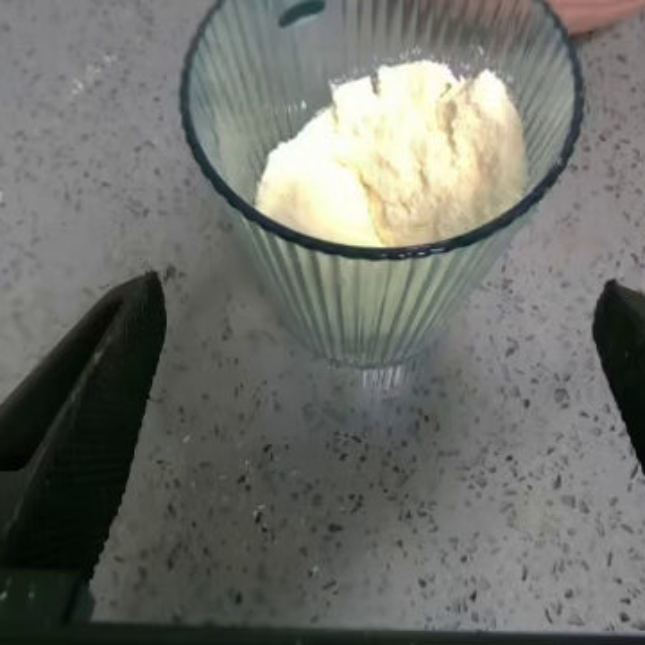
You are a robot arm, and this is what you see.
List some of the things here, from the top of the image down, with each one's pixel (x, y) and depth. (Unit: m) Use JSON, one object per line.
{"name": "ribbed glass cup", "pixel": [257, 70], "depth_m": 0.146}
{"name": "pale yellow powder", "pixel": [416, 153], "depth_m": 0.160}

